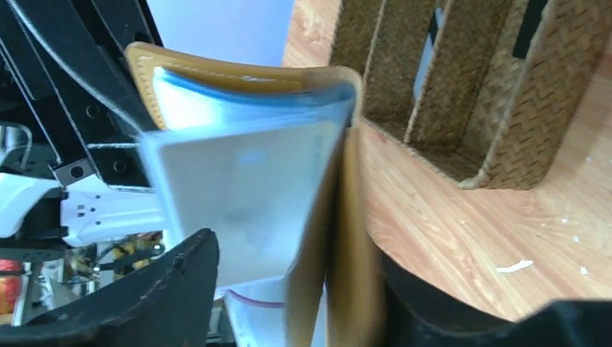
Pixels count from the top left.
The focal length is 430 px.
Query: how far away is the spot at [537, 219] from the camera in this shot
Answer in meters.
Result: 0.314
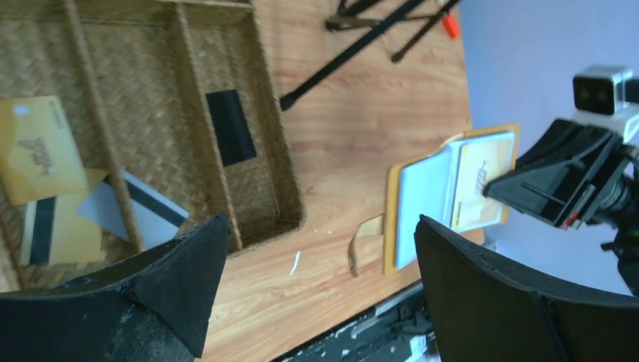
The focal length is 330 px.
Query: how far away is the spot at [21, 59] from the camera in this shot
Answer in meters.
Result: 0.272
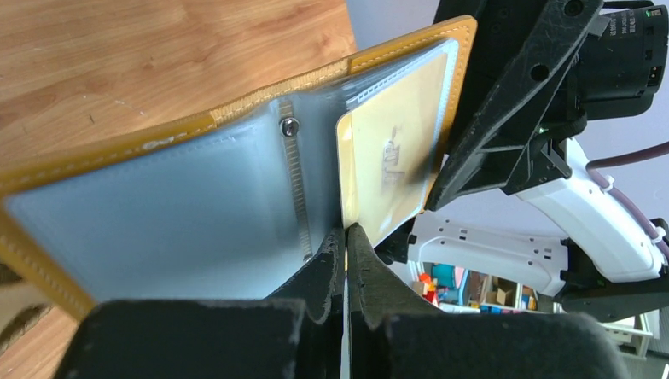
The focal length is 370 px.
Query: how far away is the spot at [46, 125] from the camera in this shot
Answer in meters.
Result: 0.273
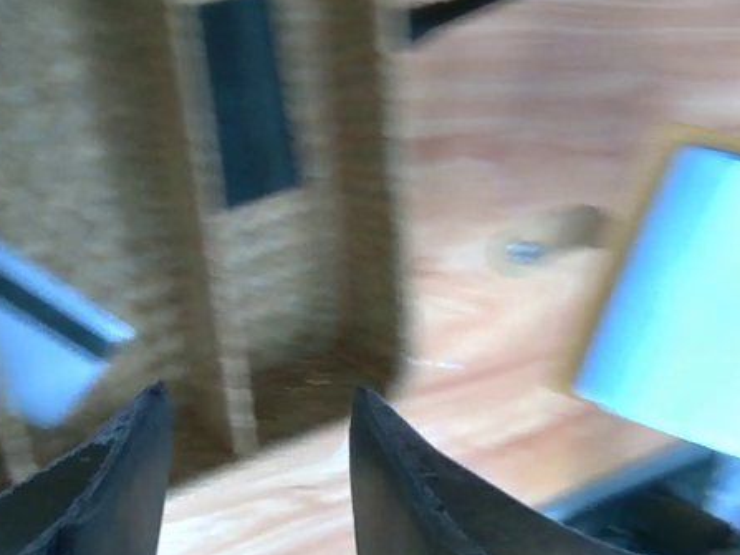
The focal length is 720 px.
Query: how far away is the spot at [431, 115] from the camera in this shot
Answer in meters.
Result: 0.374
